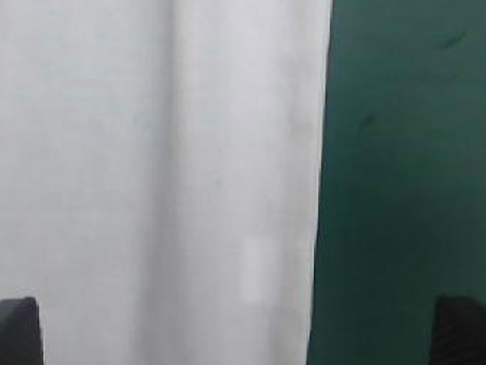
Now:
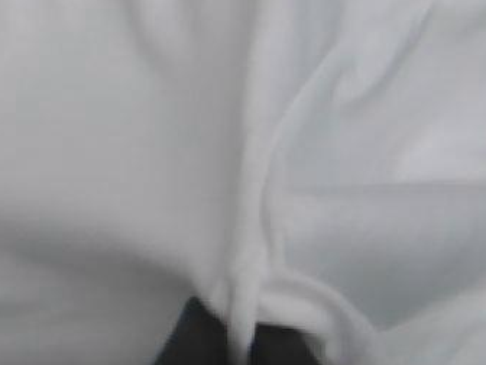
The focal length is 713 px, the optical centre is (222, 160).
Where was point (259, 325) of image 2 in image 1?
on the gripper
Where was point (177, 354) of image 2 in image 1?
on the gripper
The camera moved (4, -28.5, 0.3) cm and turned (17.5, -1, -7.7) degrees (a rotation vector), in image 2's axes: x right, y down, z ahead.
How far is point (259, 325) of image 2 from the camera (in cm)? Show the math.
In image 1: it moves with the camera, so can't triangulate
Depth by eye: about 10.6 cm
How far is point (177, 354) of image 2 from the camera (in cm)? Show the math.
In image 1: it moves with the camera, so can't triangulate
Depth by eye: about 9.7 cm
